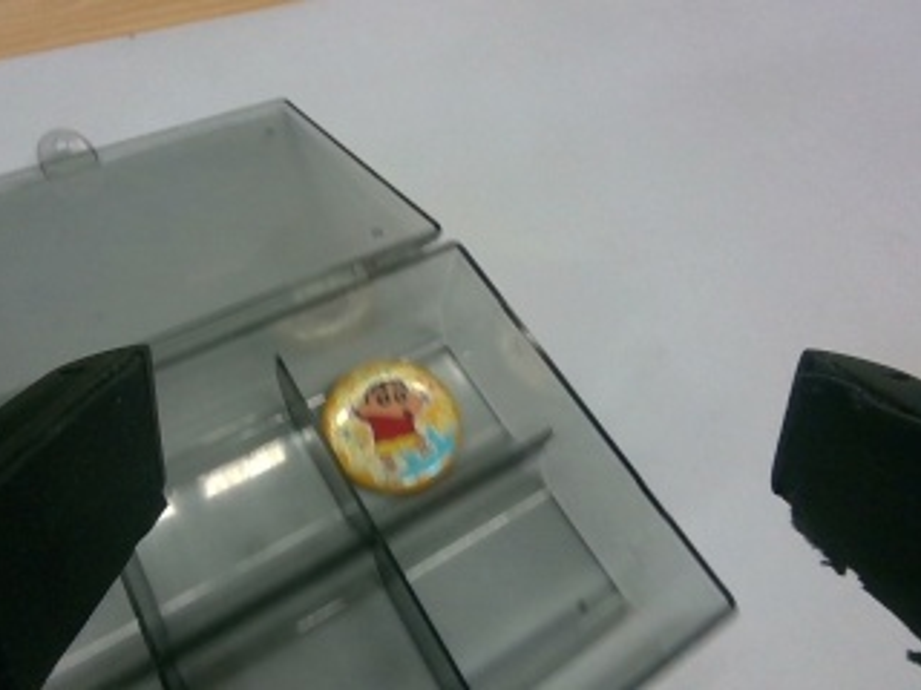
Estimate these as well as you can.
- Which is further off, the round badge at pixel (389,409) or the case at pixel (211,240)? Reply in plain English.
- Of the round badge at pixel (389,409) and the case at pixel (211,240), the one farther from the camera is the case.
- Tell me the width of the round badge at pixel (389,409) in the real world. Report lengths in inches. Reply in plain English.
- The width across the round badge at pixel (389,409) works out to 1.7 inches.
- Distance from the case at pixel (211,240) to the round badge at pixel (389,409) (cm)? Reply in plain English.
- The distance separating the round badge at pixel (389,409) and the case at pixel (211,240) is roughly 9.7 centimeters.
